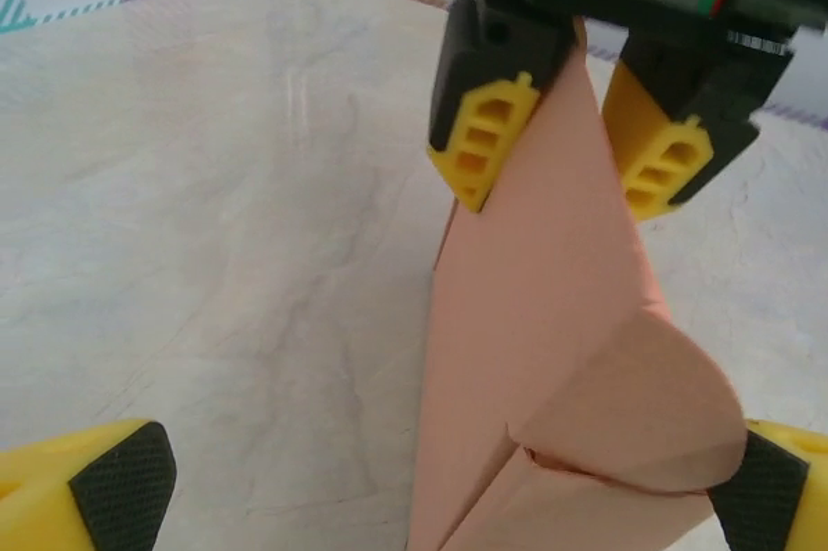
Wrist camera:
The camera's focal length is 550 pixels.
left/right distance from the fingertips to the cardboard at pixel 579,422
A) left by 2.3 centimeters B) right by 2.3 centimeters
B) right by 2.3 centimeters
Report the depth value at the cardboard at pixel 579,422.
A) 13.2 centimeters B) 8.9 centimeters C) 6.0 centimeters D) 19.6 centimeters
B) 8.9 centimeters
